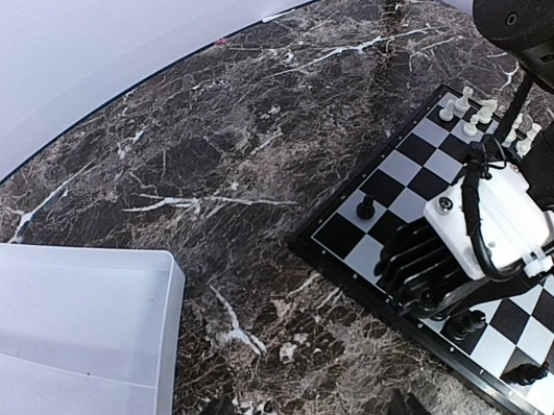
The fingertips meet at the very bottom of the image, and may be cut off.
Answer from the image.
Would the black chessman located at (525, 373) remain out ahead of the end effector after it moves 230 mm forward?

No.

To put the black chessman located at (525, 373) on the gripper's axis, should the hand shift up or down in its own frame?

down

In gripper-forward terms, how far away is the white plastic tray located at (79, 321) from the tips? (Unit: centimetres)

14.1

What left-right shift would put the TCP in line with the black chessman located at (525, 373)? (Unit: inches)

right: 6.6

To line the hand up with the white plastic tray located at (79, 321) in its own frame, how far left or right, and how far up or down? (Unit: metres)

left: 0.199, down: 0.097

